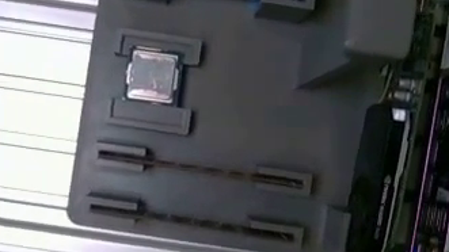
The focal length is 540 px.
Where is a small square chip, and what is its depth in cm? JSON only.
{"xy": [153, 76], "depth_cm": 35.7}
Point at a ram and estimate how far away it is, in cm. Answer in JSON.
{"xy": [202, 168], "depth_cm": 36.7}
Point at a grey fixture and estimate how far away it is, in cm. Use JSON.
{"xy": [341, 151], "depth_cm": 36.9}
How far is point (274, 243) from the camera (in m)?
0.36
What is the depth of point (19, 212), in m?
0.38
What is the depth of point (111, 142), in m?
0.36
